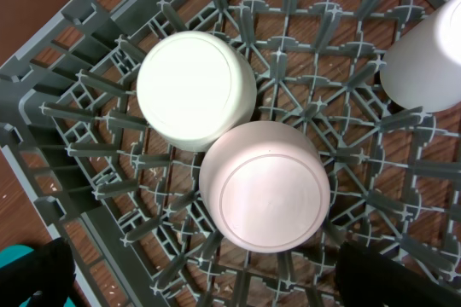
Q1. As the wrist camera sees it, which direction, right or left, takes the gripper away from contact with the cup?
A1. left

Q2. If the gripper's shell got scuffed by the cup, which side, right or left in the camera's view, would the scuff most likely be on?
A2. right

